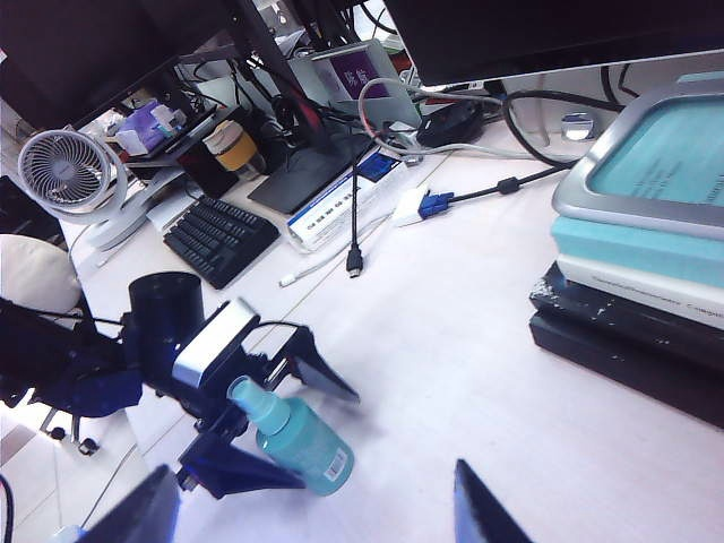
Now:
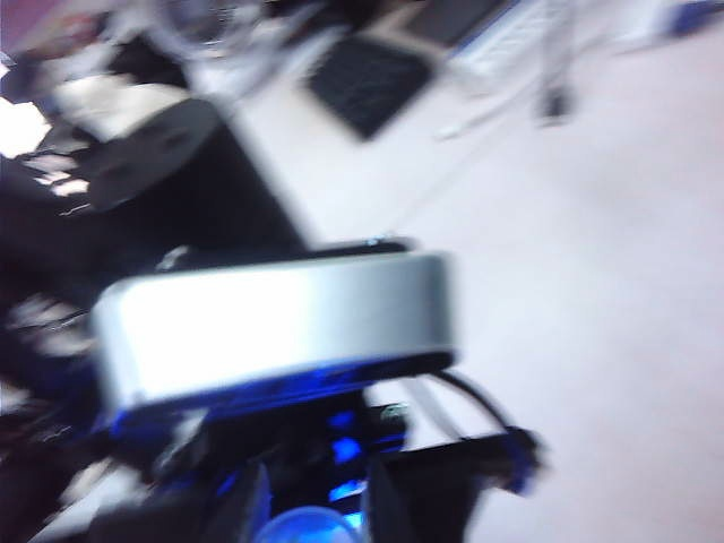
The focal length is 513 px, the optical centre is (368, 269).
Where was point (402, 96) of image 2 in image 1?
[251, 252]
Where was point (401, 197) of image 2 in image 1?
hidden
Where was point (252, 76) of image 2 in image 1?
[118, 229]
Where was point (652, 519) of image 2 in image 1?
out of view
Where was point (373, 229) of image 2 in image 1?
hidden
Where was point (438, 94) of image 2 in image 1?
[281, 251]
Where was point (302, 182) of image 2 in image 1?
hidden
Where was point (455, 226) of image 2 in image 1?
hidden
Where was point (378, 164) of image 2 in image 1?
hidden
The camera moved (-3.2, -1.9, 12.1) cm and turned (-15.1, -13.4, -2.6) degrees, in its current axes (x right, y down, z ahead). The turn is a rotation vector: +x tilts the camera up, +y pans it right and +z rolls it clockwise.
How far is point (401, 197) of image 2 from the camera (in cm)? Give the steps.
Match in image 1: hidden, so can't triangulate
Estimated depth: about 56.0 cm
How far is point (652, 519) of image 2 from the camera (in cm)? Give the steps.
Match in image 1: out of view, so can't triangulate
Estimated depth: about 24.8 cm
